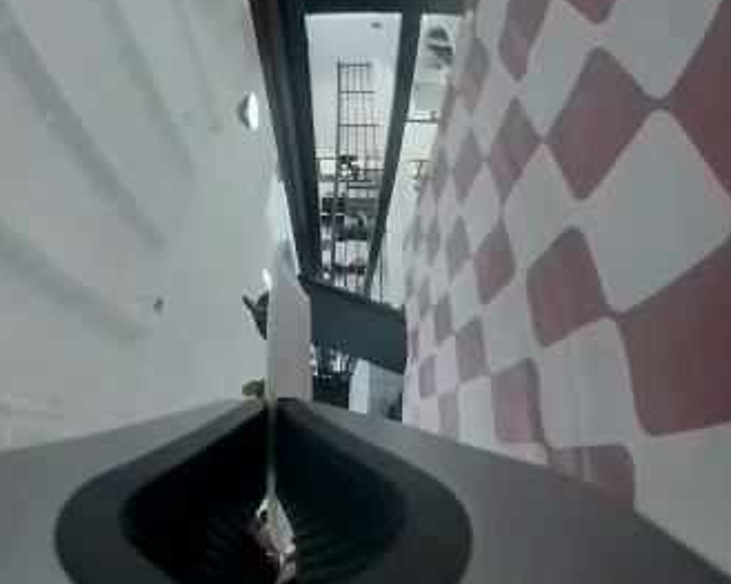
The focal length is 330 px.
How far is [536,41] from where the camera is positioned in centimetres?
23.0

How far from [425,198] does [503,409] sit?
0.42m

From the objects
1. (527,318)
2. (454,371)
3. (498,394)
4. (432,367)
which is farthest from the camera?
(432,367)

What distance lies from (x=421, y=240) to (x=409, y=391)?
31.2cm

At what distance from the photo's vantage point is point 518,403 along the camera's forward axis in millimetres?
298

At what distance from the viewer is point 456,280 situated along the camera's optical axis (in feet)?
1.57

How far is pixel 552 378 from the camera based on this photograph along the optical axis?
0.827 ft

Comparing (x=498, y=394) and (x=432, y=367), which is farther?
(x=432, y=367)

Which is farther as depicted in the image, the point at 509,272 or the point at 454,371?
the point at 454,371

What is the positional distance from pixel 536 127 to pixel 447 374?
1.132 ft

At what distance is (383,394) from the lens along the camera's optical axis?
138.3 centimetres

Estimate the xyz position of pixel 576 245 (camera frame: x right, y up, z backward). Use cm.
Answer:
(14.7, 2.8, -22.5)

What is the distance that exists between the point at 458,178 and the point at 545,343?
270 mm

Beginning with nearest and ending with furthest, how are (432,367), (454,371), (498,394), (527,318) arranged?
(527,318)
(498,394)
(454,371)
(432,367)

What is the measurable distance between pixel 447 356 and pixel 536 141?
0.33m

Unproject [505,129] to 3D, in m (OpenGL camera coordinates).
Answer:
(0.144, 0.153, -0.310)

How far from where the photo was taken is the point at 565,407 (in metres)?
0.23

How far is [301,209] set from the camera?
839 millimetres

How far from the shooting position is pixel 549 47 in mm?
216

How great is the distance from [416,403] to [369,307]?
35.6 cm

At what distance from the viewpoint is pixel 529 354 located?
288 millimetres

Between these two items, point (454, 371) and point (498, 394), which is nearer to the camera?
point (498, 394)

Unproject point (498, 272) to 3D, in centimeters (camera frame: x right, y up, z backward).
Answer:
(13.6, 1.8, -34.8)
